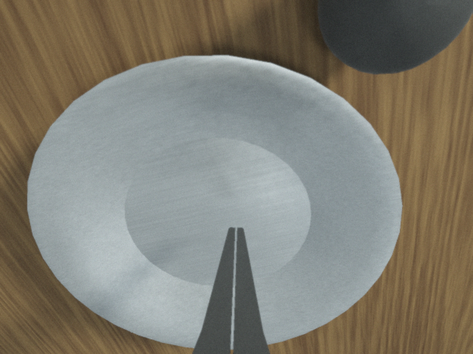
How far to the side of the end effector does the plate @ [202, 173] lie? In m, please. left 0.016
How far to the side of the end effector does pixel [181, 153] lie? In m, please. left 0.025
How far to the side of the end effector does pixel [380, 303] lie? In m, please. right 0.090
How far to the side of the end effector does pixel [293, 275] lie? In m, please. right 0.031
